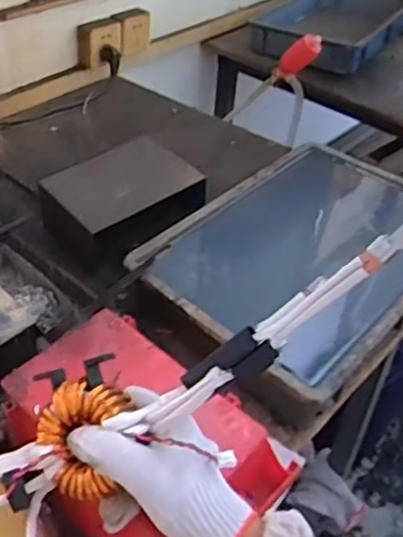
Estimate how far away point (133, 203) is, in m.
0.871
